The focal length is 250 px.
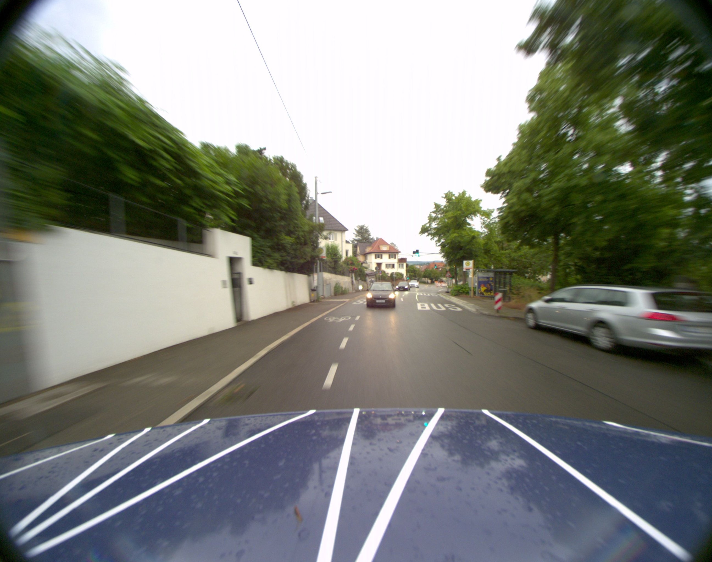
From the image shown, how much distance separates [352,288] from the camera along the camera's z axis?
99.4 ft

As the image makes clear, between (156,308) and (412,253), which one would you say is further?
(412,253)

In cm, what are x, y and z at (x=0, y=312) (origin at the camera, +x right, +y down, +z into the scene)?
(-430, 34, 301)

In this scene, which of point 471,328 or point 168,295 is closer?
point 168,295

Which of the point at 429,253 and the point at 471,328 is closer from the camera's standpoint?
the point at 471,328

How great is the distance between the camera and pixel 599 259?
44.6ft

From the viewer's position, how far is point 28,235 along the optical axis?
330cm

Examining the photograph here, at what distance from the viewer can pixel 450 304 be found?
1749 cm

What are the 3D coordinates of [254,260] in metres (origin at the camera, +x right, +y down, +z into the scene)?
(-4.16, -0.95, 10.08)

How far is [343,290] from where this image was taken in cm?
2456

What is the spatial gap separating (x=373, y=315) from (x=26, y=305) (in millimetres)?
10085

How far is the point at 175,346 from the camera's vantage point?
5.64 metres

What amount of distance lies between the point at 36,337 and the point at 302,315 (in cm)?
817

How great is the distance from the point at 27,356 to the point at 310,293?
13.5 metres

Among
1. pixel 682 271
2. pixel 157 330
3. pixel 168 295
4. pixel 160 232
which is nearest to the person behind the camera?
pixel 157 330

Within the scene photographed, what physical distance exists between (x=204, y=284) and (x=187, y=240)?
1881 millimetres

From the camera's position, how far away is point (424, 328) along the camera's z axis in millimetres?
8652

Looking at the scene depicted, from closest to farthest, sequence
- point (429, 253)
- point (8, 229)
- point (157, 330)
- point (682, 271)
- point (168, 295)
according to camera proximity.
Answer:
point (8, 229) < point (157, 330) < point (168, 295) < point (682, 271) < point (429, 253)

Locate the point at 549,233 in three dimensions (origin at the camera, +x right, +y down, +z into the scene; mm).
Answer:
(8846, -2312, 11509)

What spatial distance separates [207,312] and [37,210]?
385 cm

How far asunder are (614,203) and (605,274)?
6.61 meters

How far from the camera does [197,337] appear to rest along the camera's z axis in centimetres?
632

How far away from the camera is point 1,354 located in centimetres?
298
